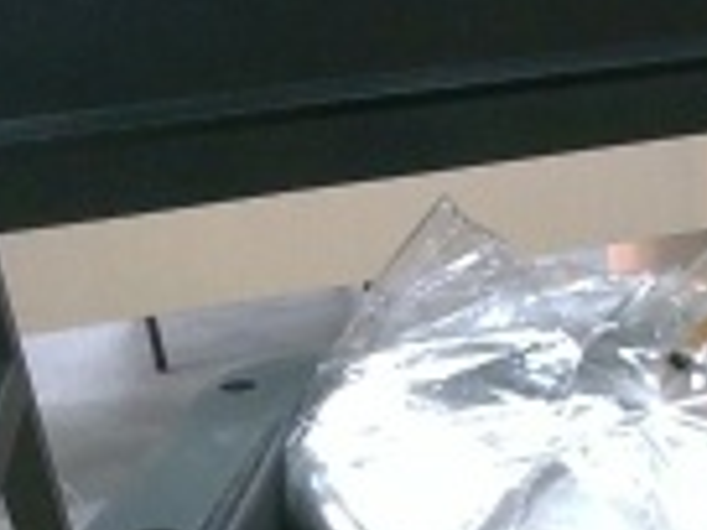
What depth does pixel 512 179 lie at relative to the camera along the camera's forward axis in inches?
61.60

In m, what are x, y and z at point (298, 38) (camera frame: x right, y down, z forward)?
(-0.009, -0.044, 0.228)

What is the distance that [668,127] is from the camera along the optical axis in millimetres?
246

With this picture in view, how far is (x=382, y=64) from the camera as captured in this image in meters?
0.233

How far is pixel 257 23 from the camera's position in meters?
0.226

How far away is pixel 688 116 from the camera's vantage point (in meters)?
0.246

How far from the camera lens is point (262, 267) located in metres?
1.565

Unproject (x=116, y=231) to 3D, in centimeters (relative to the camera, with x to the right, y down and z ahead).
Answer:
(-29.3, -4.0, 153.0)

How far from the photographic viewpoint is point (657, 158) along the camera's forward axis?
157.7cm

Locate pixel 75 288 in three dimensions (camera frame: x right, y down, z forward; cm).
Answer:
(-35.0, 3.4, 154.9)

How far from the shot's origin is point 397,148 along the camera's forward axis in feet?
0.786

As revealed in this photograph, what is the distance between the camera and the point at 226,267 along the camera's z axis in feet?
5.120
